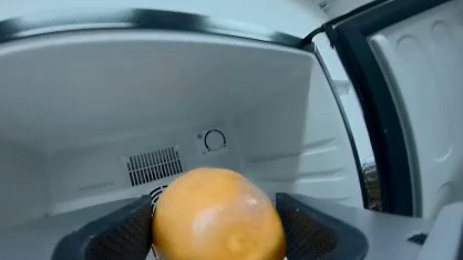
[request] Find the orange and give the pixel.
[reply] (219, 222)
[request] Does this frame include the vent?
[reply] Yes
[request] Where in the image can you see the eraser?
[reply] Eraser not found
